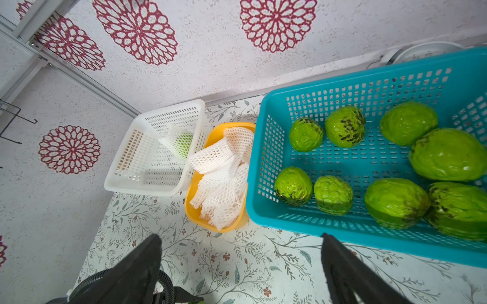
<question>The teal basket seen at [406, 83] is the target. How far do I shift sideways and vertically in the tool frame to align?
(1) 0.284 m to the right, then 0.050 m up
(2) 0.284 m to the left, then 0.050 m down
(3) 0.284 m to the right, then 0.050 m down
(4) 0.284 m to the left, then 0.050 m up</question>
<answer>(1) 0.284 m to the right, then 0.050 m up</answer>
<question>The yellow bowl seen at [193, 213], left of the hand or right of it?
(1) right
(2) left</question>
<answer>(2) left</answer>
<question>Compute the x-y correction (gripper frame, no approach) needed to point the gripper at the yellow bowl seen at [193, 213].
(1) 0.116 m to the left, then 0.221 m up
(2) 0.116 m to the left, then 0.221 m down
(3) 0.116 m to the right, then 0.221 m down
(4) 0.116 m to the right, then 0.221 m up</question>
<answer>(2) 0.116 m to the left, then 0.221 m down</answer>
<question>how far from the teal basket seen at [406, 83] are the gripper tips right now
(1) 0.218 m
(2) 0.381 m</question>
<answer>(2) 0.381 m</answer>
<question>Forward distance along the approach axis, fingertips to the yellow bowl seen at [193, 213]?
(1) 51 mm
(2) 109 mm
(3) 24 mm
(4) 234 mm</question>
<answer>(4) 234 mm</answer>
